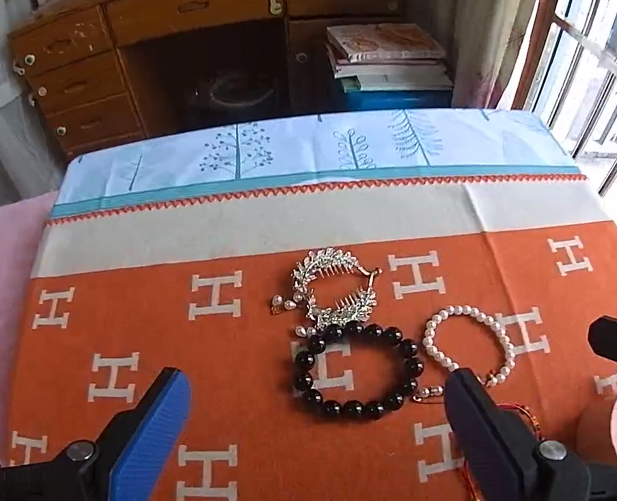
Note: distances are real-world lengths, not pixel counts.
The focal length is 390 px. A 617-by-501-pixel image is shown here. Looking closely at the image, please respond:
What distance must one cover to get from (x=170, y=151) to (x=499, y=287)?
0.40m

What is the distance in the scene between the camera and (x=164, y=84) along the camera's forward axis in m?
1.21

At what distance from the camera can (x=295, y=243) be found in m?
0.36

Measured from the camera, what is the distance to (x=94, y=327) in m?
0.31

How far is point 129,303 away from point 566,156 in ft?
1.80

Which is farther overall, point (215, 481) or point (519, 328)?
point (519, 328)

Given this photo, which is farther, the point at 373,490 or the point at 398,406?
the point at 398,406

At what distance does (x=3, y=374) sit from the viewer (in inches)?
16.04

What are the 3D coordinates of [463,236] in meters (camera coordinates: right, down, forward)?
(0.150, -0.014, 0.354)

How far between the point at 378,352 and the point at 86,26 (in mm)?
1139

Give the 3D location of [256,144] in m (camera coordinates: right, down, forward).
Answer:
(-0.062, -0.126, 0.445)

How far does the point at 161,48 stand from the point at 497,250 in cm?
124.5

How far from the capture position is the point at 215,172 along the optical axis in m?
0.42

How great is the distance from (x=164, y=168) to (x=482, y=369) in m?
0.40

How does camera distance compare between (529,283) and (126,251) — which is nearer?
(529,283)

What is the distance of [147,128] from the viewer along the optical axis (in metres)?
1.19

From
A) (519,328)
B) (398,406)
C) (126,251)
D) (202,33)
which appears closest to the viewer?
(398,406)

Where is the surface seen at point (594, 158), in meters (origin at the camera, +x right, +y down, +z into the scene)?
(0.649, -0.217, 0.689)

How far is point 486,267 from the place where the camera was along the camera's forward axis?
332 mm

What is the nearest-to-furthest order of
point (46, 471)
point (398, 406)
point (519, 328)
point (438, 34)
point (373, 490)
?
point (46, 471) → point (373, 490) → point (398, 406) → point (519, 328) → point (438, 34)

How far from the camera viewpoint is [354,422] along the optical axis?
26.2cm

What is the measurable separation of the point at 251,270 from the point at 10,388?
273mm

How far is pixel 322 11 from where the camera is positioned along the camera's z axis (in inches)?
36.65
